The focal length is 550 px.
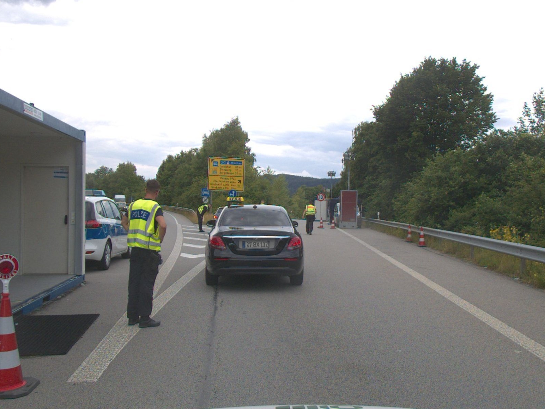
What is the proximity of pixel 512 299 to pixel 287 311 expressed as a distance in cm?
396

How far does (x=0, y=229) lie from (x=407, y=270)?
28.9ft

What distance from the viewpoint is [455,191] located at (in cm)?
2232

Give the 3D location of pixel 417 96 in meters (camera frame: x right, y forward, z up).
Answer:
(10.48, 39.36, 7.45)

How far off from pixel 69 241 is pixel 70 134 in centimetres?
218

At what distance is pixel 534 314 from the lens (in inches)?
308

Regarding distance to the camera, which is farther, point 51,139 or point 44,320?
point 51,139

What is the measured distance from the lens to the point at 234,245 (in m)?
9.39

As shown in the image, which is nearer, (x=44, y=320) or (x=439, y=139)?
(x=44, y=320)

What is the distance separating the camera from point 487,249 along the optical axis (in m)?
16.5

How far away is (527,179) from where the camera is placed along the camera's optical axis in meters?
21.2

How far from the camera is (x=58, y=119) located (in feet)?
28.9

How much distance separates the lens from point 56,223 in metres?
10.8

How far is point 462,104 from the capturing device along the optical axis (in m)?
44.4

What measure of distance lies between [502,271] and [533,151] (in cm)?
1117

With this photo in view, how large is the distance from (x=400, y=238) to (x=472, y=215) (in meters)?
6.31

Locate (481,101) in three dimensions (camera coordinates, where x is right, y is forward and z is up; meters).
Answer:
(16.42, 42.66, 7.73)

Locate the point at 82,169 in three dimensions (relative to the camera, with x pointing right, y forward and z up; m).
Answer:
(-3.57, 10.48, 0.62)

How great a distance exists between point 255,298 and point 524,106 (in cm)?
2489

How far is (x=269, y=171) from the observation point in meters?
70.3

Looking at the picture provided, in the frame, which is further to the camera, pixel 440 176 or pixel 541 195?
pixel 440 176

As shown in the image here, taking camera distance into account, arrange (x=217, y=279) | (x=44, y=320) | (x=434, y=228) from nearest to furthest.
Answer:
(x=44, y=320), (x=217, y=279), (x=434, y=228)

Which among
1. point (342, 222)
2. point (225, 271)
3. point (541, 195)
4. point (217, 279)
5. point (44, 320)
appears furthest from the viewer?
point (342, 222)
